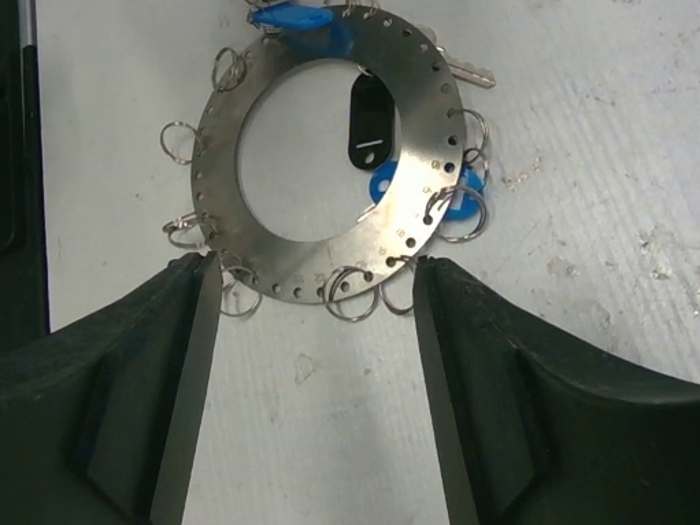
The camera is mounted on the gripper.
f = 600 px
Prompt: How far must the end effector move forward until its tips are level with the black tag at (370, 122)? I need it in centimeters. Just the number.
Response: 11.4

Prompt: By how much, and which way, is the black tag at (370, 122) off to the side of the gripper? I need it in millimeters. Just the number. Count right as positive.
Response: +23

